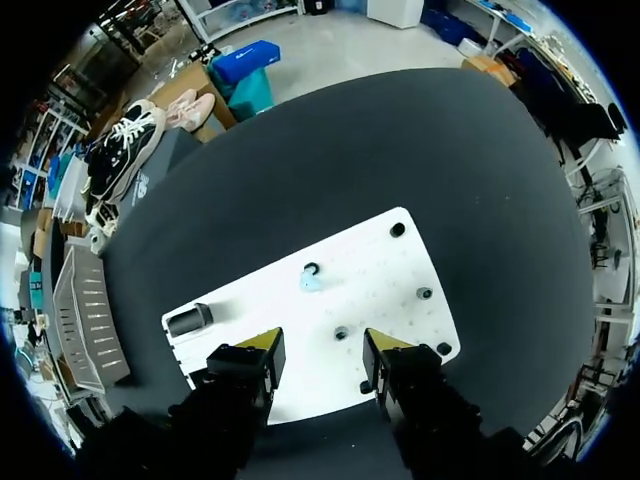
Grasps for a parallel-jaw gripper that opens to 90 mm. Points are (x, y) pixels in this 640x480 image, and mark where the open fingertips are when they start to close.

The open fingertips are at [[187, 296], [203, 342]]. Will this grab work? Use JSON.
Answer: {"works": true}

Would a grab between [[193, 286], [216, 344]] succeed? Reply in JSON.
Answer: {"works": true}

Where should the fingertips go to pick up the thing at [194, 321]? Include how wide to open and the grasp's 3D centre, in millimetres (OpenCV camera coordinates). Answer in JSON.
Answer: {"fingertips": [[189, 299], [204, 338]], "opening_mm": 43, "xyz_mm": [-131, 69, 180]}

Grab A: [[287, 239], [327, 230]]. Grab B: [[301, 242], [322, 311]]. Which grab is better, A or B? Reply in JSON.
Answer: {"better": "B", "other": "misses"}

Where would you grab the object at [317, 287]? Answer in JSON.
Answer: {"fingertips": [[292, 281], [333, 271]]}

